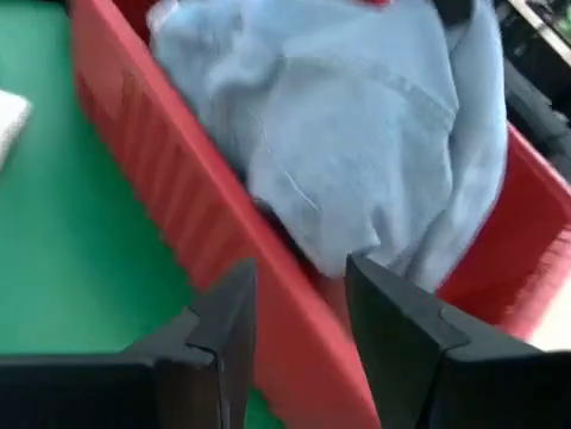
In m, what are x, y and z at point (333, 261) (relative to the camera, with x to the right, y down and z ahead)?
(0.036, 0.036, 0.297)

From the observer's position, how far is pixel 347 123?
28.4 cm

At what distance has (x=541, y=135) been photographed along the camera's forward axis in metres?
2.437

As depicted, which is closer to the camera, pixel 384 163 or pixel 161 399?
pixel 161 399

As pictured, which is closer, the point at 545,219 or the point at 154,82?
the point at 154,82

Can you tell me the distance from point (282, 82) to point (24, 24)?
45.2cm

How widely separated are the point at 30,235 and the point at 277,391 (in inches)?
11.76

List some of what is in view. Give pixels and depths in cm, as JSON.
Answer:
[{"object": "bin wall", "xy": [183, 204], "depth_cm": 37.6}]

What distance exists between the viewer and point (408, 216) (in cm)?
29.9

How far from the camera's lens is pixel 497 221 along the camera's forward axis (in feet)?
1.865

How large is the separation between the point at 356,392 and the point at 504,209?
40.1 centimetres

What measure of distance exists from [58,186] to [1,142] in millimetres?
77

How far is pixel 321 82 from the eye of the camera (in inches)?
11.40

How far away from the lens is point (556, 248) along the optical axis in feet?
1.527

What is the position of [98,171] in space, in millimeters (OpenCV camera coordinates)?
(-229, -53, 460)

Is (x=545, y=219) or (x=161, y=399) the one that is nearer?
(x=161, y=399)

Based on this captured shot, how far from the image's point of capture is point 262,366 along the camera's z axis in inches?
15.22

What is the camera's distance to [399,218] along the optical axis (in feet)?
0.955
